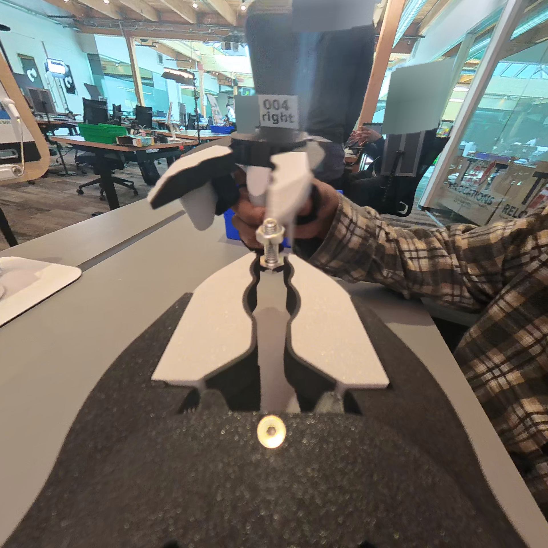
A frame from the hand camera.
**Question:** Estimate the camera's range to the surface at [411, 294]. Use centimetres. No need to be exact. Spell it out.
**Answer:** Thirty-seven centimetres.

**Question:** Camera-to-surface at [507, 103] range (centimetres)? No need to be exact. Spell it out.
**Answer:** Two hundred ninety-two centimetres.

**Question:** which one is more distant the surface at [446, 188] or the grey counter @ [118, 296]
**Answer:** The surface at [446, 188].

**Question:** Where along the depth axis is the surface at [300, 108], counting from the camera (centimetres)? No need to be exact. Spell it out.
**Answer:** Twenty-one centimetres.

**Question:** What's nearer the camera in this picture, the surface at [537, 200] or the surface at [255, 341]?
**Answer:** The surface at [255, 341].

